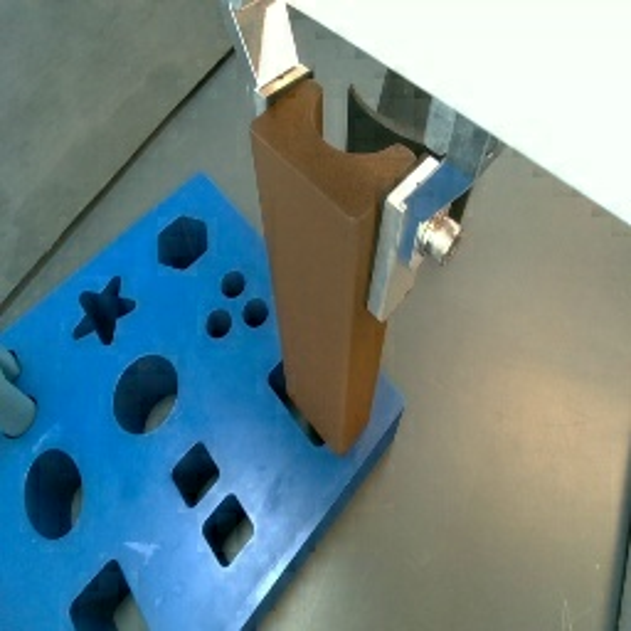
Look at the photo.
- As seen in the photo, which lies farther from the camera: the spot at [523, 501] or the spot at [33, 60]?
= spot at [33, 60]
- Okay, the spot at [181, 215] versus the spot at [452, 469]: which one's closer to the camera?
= spot at [452, 469]
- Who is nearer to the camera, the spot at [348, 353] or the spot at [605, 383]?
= spot at [348, 353]
